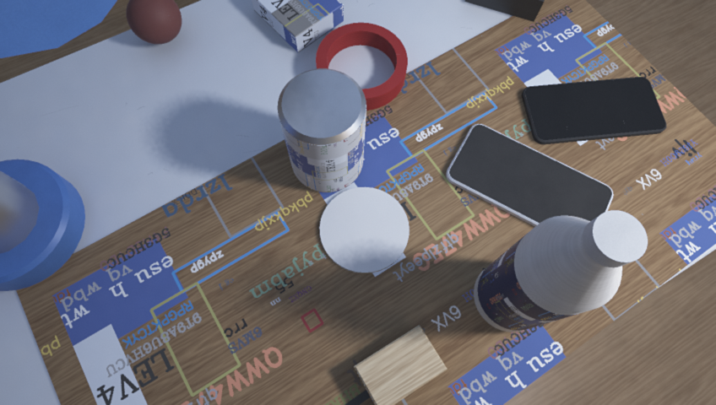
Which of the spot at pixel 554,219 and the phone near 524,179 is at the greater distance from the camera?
The phone near 524,179.
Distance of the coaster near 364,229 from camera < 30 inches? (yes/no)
Yes.
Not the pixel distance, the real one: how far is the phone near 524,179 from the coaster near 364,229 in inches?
6.8 inches.
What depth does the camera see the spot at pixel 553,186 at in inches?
18.8 inches.
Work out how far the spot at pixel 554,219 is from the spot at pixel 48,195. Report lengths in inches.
17.1 inches.
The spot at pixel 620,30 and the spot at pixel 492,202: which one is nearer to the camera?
The spot at pixel 492,202.
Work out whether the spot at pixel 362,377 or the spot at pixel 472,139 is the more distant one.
The spot at pixel 472,139.
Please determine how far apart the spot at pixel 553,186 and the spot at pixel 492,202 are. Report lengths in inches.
2.6 inches.
